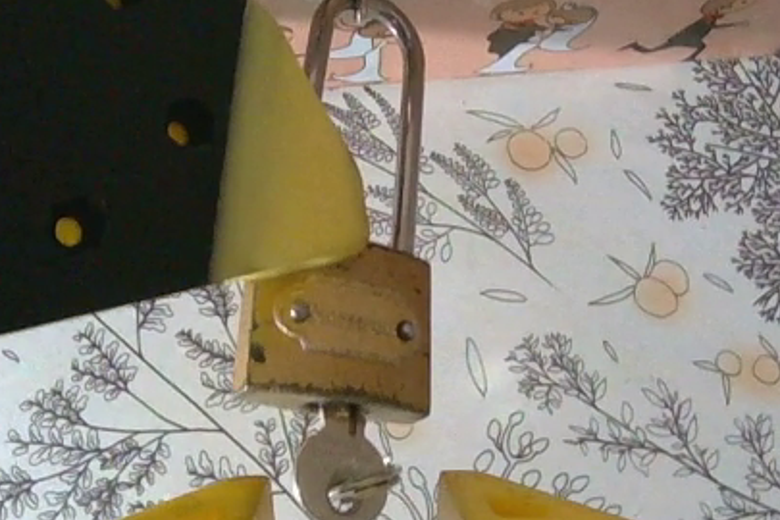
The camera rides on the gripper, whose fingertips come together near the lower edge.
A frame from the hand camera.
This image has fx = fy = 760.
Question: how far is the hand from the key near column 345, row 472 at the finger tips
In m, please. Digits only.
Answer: 0.014

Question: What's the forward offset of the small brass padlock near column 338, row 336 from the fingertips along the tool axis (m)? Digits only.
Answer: 0.024

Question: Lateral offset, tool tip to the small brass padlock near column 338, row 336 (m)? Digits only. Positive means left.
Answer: 0.002

